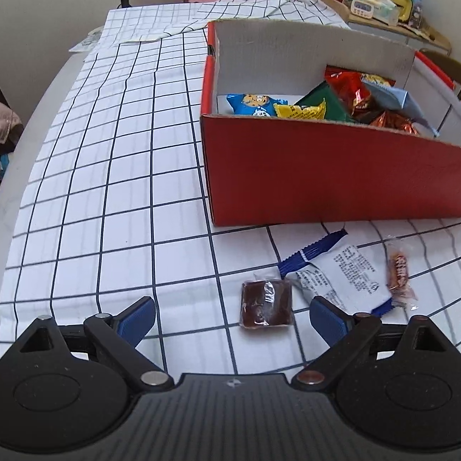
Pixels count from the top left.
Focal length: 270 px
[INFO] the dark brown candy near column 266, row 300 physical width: 1.3 inches
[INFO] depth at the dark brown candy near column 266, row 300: 6.6 inches
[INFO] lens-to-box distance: 6.3 inches
